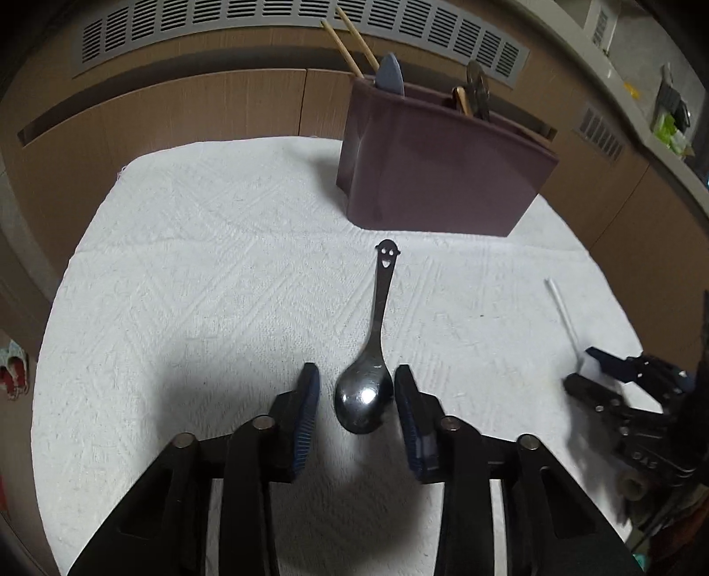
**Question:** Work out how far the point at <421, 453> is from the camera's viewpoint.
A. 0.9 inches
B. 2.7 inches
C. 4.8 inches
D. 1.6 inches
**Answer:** B. 2.7 inches

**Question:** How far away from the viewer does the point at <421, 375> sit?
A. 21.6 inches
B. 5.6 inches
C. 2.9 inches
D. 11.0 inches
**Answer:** B. 5.6 inches

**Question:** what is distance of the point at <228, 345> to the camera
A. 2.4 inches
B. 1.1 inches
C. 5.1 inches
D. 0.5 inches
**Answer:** C. 5.1 inches

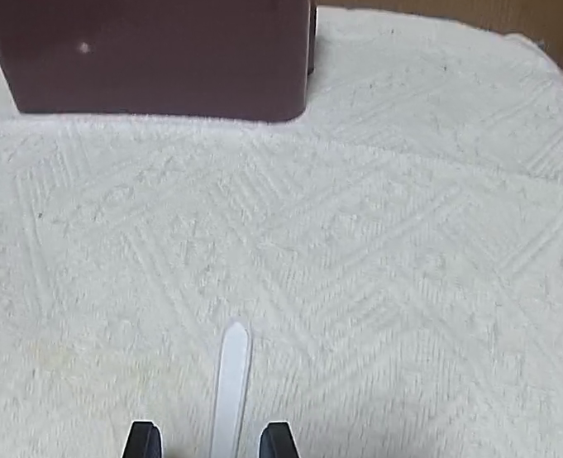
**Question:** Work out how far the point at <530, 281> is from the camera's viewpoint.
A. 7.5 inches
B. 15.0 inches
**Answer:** A. 7.5 inches

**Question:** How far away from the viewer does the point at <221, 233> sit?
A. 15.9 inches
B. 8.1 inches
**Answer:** B. 8.1 inches

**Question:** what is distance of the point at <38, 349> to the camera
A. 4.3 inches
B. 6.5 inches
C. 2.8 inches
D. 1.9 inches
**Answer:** B. 6.5 inches

